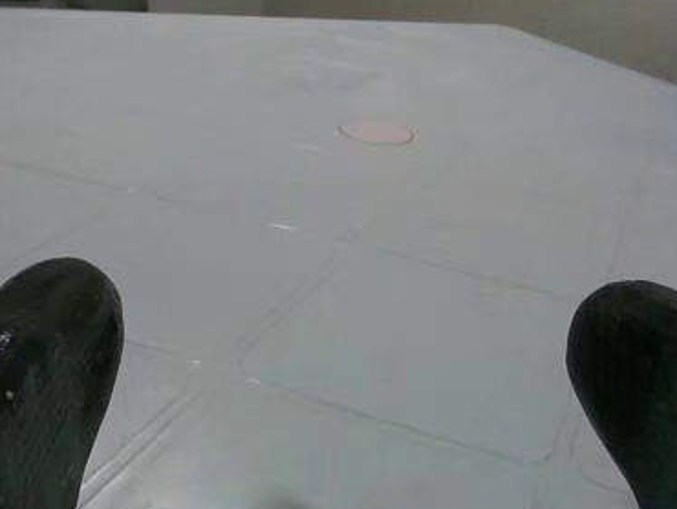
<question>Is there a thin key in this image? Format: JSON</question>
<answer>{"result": false}</answer>
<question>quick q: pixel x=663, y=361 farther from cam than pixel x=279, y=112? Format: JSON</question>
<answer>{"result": false}</answer>
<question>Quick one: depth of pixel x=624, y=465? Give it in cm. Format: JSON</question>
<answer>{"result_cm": 9.6}</answer>
